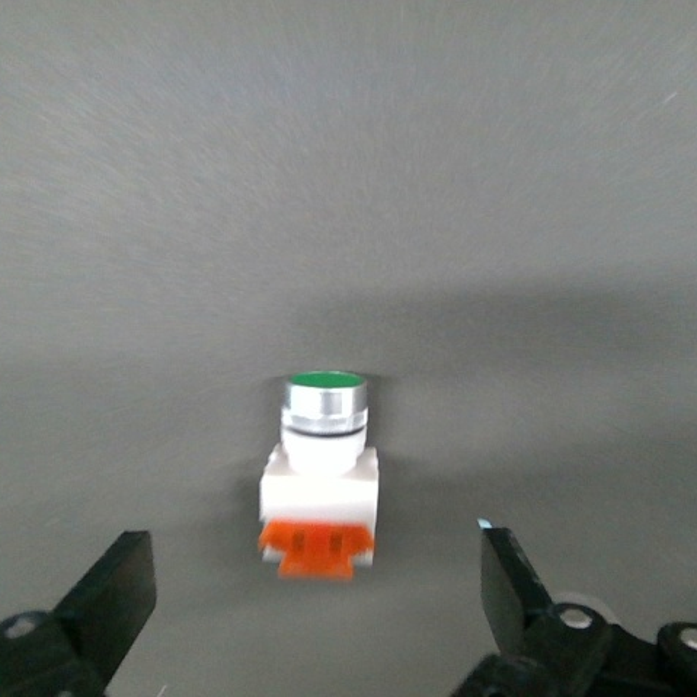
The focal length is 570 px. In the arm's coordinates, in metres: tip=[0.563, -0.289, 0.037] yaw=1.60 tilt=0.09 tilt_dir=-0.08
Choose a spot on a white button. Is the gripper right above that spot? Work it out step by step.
White button: at (319, 472)
Going straight down, the gripper lands at: (323, 534)
Error right in the picture ≈ -0.001 m
Error up in the picture ≈ 0.020 m
Picture right, in the arm's axes = (cos(yaw), sin(yaw)) = (cos(1.60), sin(1.60)) = (-0.029, 1.000)
Picture up, in the arm's axes = (-sin(yaw), cos(yaw)) = (-1.000, -0.029)
Move = error right × picture right + error up × picture up = -0.001 × (-0.029, 1.000) + 0.020 × (-1.000, -0.029) = (-0.020, -0.002) m
Goal = tip + move = (0.563, -0.289) + (-0.020, -0.002) = (0.543, -0.291) m
Distance to move = √((-0.020)² + (-0.002)²) = 0.02010 m
Lined up (within 0.02 m)? 0.02010 ≥ 0.02, so no
